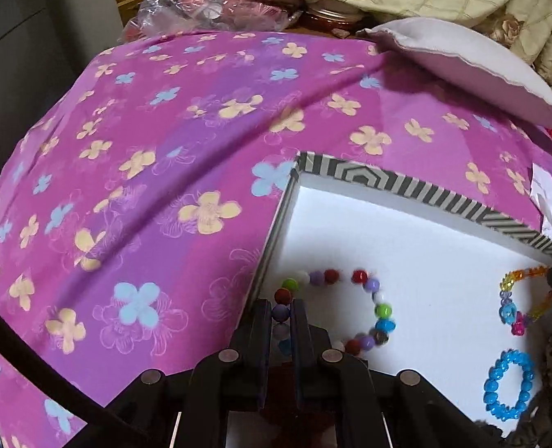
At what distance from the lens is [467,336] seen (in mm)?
125

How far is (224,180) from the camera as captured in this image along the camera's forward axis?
7.63 inches

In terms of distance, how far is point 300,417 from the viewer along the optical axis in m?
0.107

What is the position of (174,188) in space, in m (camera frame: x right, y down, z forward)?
(-0.078, -0.028, 0.180)

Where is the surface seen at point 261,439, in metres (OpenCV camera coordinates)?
(-0.009, 0.118, 0.101)

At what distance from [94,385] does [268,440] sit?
12.4cm

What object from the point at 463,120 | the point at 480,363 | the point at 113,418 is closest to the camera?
the point at 113,418

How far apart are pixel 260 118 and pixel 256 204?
8.5 cm

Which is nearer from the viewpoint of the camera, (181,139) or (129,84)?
(181,139)

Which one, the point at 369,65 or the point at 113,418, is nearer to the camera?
the point at 113,418

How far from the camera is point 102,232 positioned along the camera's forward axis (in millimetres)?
158

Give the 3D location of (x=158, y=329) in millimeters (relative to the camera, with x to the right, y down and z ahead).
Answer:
(-76, 66, 138)

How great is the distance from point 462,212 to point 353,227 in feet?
0.288

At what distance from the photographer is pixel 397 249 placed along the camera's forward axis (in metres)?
0.159

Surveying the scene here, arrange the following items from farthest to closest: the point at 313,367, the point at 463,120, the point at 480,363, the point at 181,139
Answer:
the point at 463,120 → the point at 181,139 → the point at 480,363 → the point at 313,367

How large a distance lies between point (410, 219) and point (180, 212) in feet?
0.568

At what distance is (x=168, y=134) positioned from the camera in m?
0.232

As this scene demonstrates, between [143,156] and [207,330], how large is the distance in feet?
0.568

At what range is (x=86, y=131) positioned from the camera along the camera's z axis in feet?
0.836

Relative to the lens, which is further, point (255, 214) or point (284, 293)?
point (255, 214)

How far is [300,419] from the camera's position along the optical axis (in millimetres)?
106

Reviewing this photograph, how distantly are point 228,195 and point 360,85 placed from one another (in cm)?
23.0

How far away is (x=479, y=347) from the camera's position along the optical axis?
0.119m
